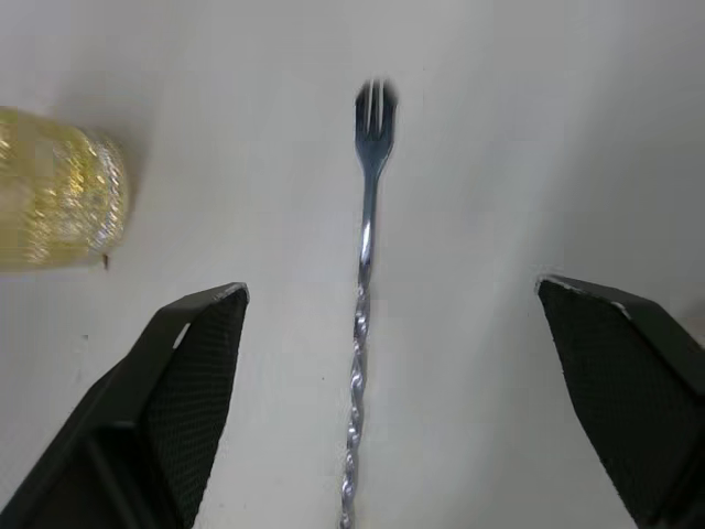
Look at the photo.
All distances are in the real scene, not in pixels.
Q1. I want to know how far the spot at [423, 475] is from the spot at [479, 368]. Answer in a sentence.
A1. The distance from the spot at [423, 475] to the spot at [479, 368] is 0.042 m.

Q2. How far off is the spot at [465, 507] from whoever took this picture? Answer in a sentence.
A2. The estimated depth of the spot at [465, 507] from the camera is 0.135 m.

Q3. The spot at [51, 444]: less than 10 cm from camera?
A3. Yes

